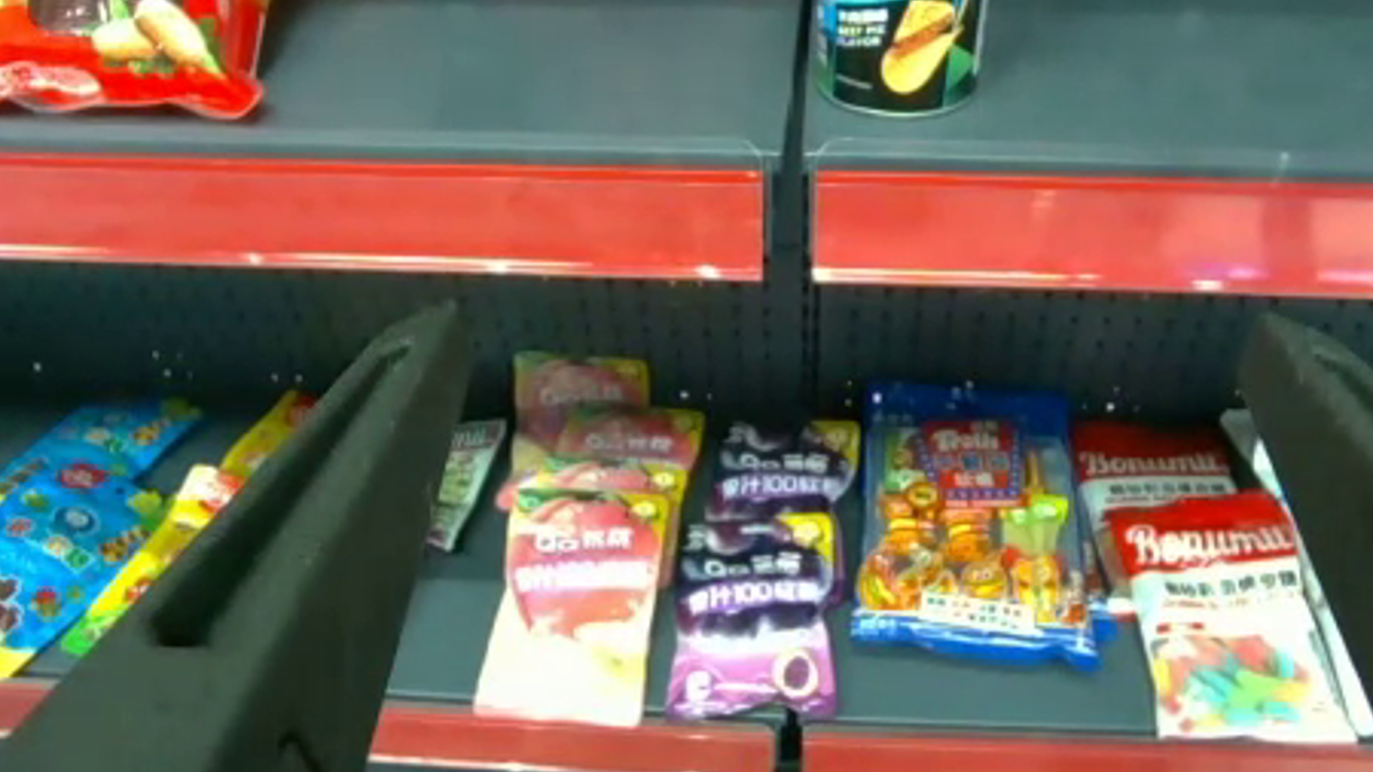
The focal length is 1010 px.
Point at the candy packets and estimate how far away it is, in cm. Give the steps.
Pixel: (724, 572)
Edges: (675, 616), (822, 616)
Apparent size = 822 − 675 = 147 px
Physical size ≈ 9.9 cm
Distance from the camera = focal length × physical size / apparent size = 1010 × 9.9 / 147 = 68.0 cm
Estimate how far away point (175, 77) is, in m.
0.394
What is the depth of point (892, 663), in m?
0.672
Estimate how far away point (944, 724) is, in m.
0.644
